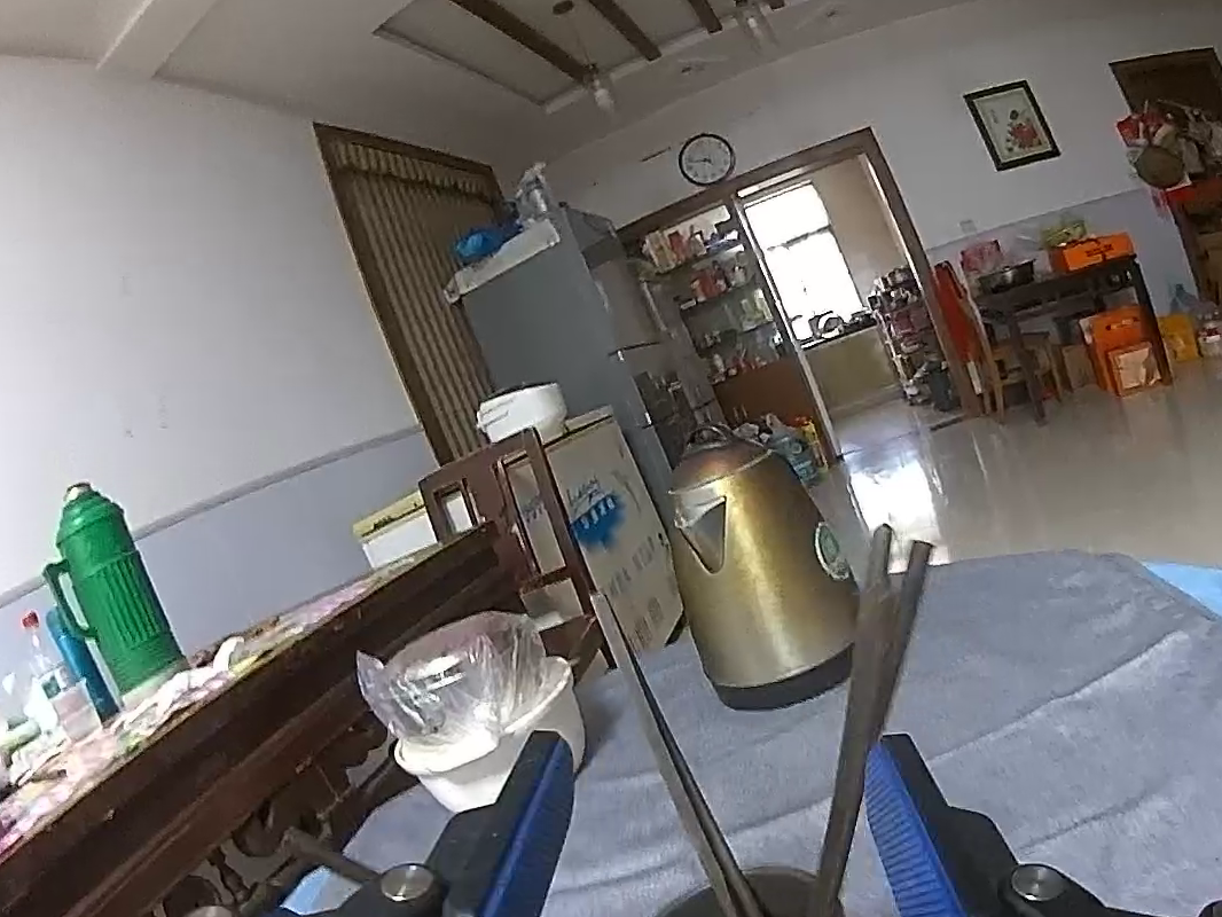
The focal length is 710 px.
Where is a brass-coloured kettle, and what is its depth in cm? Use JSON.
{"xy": [766, 575], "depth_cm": 55.8}
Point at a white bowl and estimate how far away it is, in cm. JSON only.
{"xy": [460, 783], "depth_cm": 53.7}
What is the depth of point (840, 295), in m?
4.607
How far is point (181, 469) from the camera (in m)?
1.473
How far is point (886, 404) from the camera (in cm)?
491.9
